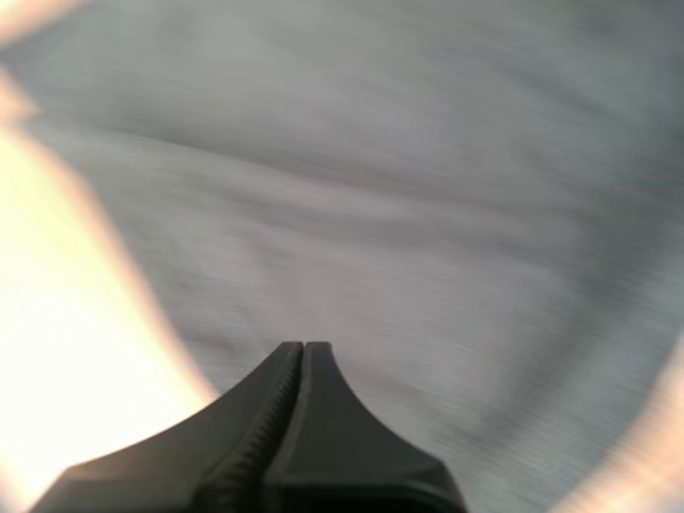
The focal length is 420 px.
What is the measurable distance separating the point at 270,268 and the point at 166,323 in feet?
0.196

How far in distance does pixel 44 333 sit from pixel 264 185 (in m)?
0.135

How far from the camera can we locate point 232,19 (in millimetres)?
203

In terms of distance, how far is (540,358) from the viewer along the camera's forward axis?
0.217 metres

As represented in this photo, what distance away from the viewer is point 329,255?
21.0 cm

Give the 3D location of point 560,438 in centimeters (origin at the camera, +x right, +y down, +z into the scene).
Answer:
(11.3, 10.0, 22.0)

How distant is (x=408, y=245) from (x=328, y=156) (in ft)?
0.196

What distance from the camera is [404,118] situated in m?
0.206

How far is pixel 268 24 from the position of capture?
20.3 centimetres

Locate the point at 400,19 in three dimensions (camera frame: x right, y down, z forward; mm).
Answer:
(26, -114, 204)

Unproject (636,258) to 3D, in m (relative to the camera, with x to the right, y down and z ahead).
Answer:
(0.151, 0.004, 0.216)

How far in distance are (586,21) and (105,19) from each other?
0.780 ft

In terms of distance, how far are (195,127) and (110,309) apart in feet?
0.329

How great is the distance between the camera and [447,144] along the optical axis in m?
0.207

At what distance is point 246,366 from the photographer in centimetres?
21.2

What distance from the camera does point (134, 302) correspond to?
0.684 feet

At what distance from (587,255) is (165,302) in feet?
0.713

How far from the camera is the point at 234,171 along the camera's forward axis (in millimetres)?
207
